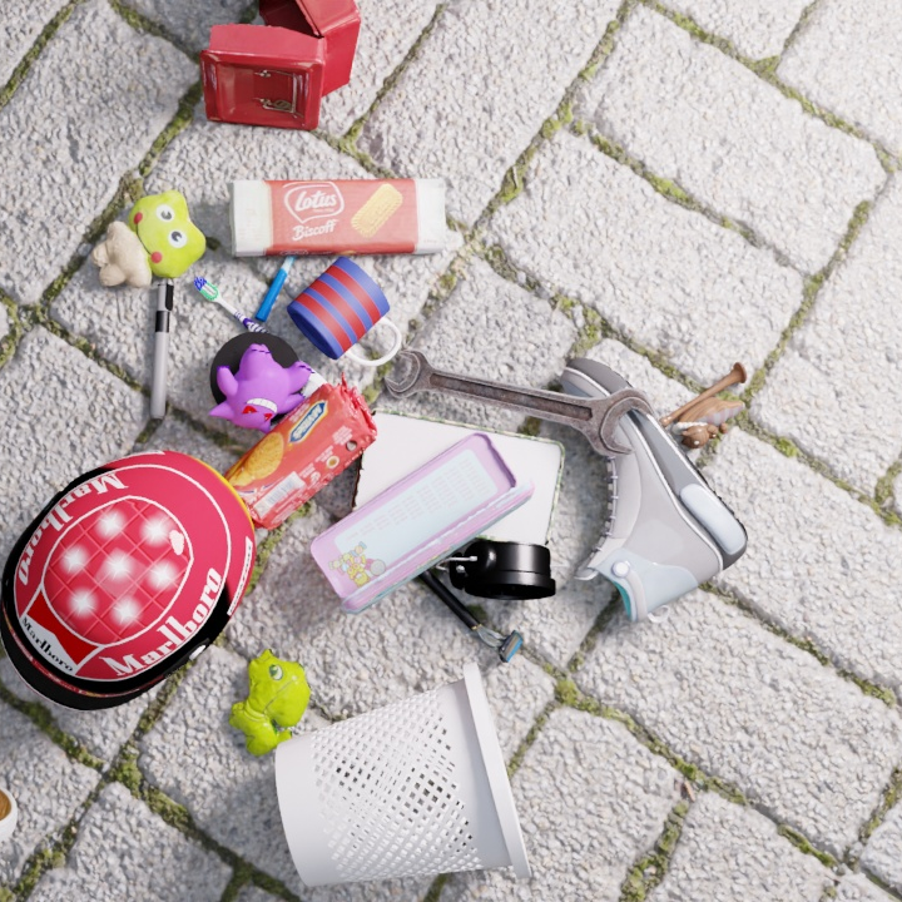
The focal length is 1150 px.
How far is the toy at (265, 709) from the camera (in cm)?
114.1
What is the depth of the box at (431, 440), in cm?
116.4
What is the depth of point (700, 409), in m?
1.161
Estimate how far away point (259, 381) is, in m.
1.095
